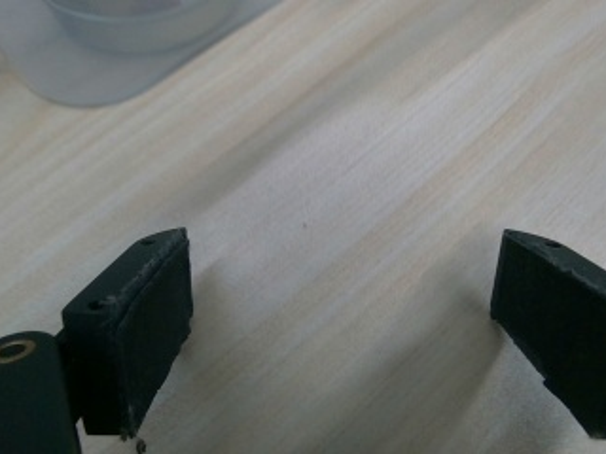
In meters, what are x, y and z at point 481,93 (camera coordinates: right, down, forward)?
(0.058, -0.043, 0.132)

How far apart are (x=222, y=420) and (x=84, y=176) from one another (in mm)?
80

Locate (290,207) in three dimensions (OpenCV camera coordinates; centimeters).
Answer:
(-0.3, -0.6, 11.9)

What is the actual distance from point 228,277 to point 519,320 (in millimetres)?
71

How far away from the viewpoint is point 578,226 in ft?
0.379

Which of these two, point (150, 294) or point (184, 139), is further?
point (184, 139)

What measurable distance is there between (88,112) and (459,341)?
0.425 feet

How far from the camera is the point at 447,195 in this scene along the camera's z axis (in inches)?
4.70

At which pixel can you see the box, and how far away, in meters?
(105,46), 0.140 meters

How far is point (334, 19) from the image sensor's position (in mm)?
144

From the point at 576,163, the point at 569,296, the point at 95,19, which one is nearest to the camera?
the point at 569,296

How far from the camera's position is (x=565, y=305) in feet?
0.236

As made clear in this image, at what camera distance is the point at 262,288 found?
110 millimetres

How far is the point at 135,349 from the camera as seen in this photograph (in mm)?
67

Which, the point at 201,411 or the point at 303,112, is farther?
the point at 303,112

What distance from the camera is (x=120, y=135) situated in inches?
5.03

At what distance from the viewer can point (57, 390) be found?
0.176 feet

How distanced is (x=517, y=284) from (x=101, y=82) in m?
0.134
